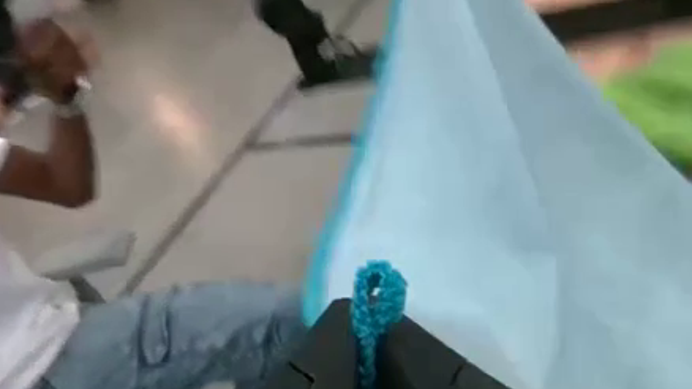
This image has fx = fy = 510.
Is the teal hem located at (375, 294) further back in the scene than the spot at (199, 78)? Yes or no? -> no
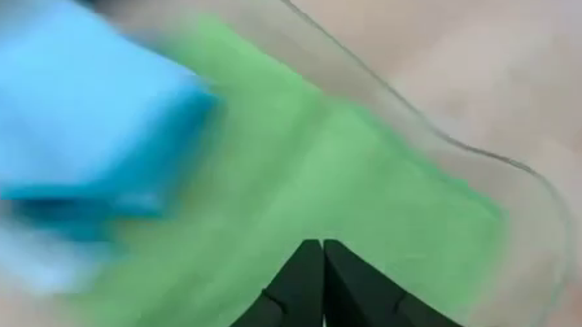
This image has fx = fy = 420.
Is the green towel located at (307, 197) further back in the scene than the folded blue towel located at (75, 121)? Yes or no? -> yes
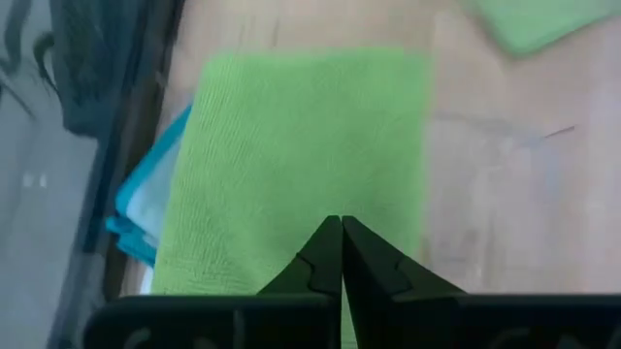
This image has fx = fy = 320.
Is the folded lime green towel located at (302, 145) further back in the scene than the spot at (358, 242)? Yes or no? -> yes
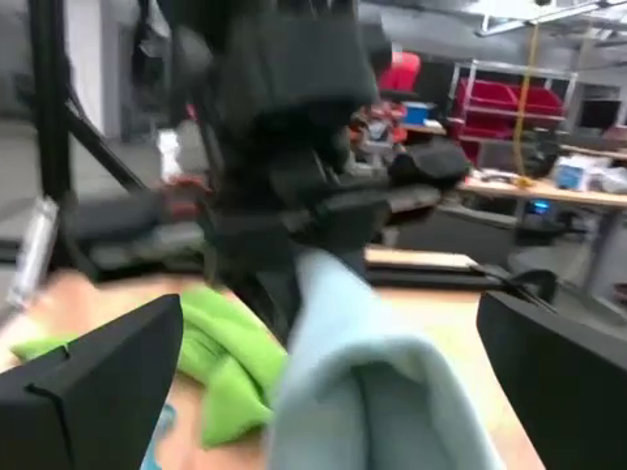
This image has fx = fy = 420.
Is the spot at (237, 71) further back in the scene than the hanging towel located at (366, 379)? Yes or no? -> yes
